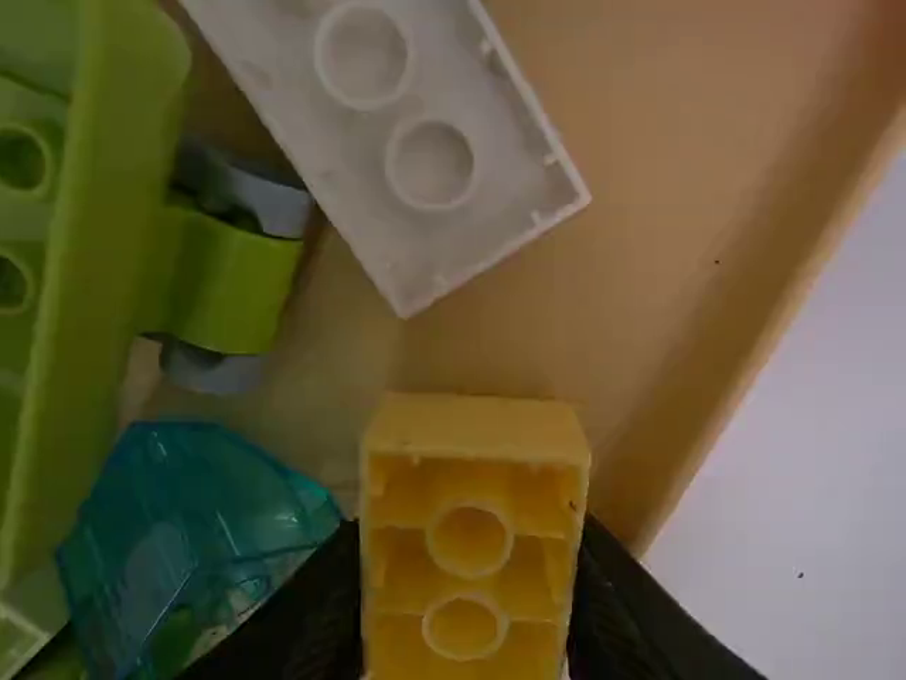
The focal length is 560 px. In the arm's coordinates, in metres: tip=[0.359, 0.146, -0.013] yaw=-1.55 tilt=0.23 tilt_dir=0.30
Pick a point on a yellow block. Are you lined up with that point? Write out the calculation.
Yellow block: pixel (476, 496)
Where the gripper would land: (467, 546)
Gap right in the picture ≈ 0.002 m
Gap up in the picture ≈ 0.018 m
Picture right, in the arm's axes = (cos(yaw), sin(yaw)) = (cos(-1.55), sin(-1.55)) = (0.021, -1.000)
Picture up, in the arm's axes = (-sin(yaw), cos(yaw)) = (1.000, 0.021)
Move = gap right × picture right + gap up × picture up = 0.002 × (0.021, -1.000) + 0.018 × (1.000, 0.021) = (0.018, -0.002) m
Goal = tip + move = (0.359, 0.146) + (0.018, -0.002) = (0.377, 0.144) m
Distance to move = √(0.018² + (-0.002)²) = 0.018 m
Lined up (within 0.02 m)? 0.018 < 0.02, so yes
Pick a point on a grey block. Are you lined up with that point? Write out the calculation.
Grey block: pixel (382, 135)
Where the gripper would land: (467, 546)
Gap right in the picture ≈ -0.012 m
Gap up in the picture ≈ 0.066 m
Picture right, in the arm's axes = (cos(yaw), sin(yaw)) = (cos(-1.55), sin(-1.55)) = (0.021, -1.000)
Picture up, in the arm's axes = (-sin(yaw), cos(yaw)) = (1.000, 0.021)
Move = gap right × picture right + gap up × picture up = -0.012 × (0.021, -1.000) + 0.066 × (1.000, 0.021) = (0.066, 0.013) m
Goal = tip + move = (0.359, 0.146) + (0.066, 0.013) = (0.425, 0.159) m
Distance to move = √(0.066² + 0.013²) = 0.067 m
Lined up (within 0.02 m)? 0.067 ≥ 0.02, so no
